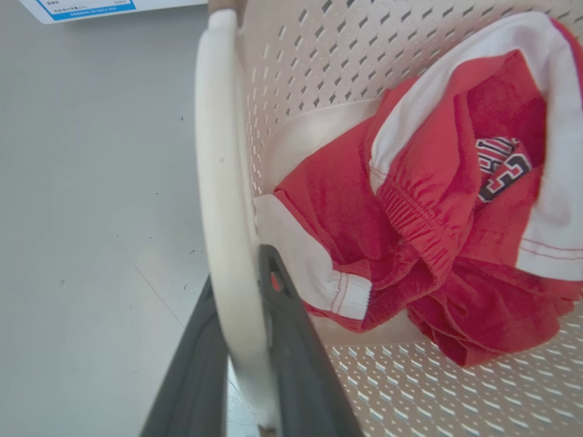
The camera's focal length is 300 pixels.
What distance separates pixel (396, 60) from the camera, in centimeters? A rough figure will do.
Roughly 19 cm
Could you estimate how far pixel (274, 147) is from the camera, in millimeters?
Roughly 218 mm
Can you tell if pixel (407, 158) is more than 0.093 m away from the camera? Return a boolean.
True
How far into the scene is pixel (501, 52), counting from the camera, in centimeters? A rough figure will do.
Roughly 17 cm
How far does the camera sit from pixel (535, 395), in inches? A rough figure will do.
Roughly 7 in
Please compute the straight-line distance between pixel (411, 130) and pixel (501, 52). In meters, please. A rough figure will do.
Roughly 0.06 m
